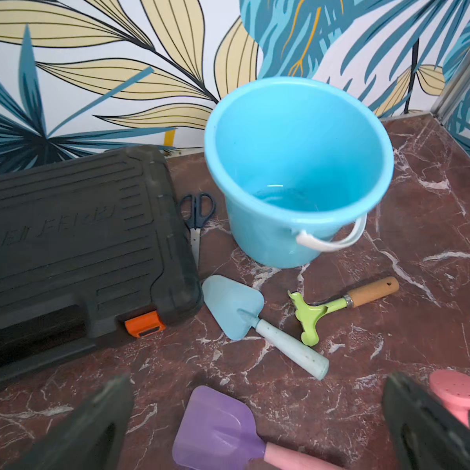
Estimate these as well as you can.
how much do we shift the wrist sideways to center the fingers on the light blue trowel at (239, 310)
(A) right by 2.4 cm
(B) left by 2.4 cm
B
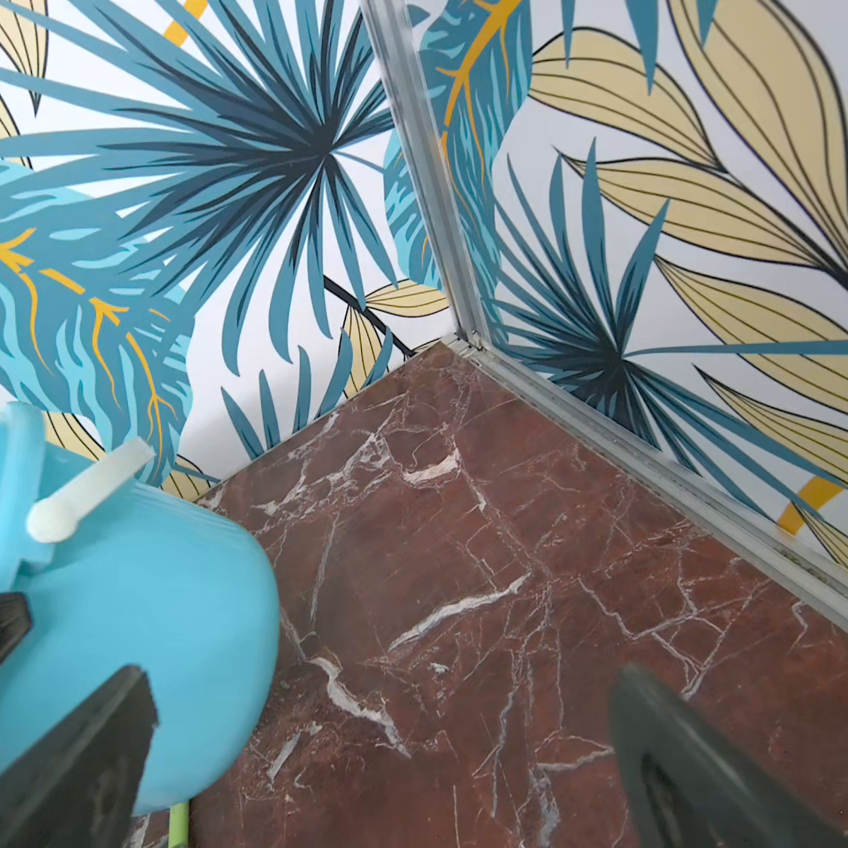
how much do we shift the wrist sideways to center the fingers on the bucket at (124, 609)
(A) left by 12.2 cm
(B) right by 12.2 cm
A
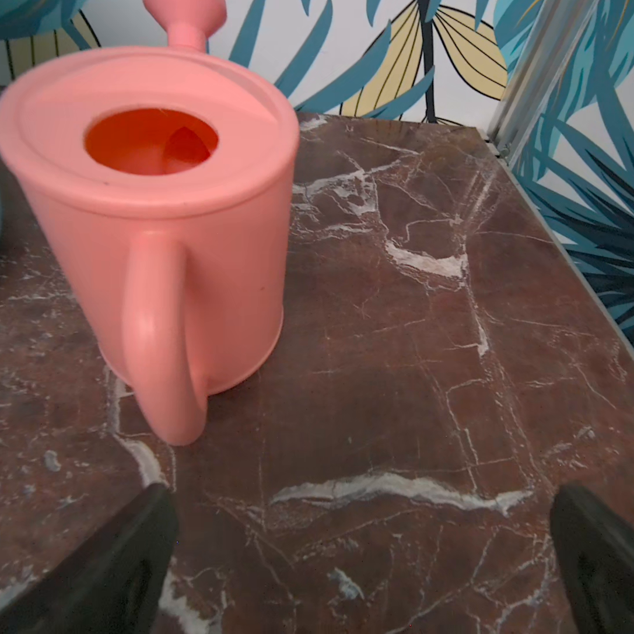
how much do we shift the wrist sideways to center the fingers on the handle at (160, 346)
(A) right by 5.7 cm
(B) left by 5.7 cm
B
